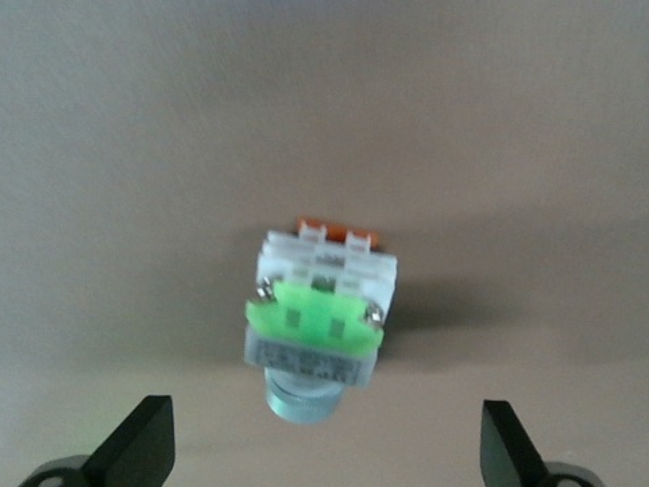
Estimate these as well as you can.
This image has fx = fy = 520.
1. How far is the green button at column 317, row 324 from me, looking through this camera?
13.7 centimeters
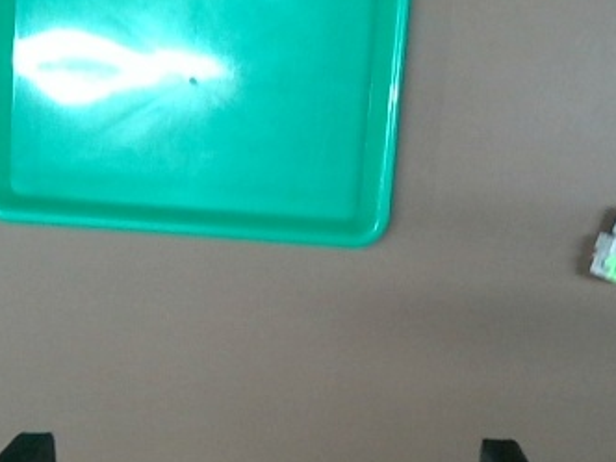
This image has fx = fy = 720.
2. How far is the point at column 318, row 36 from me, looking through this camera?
59.0 centimeters
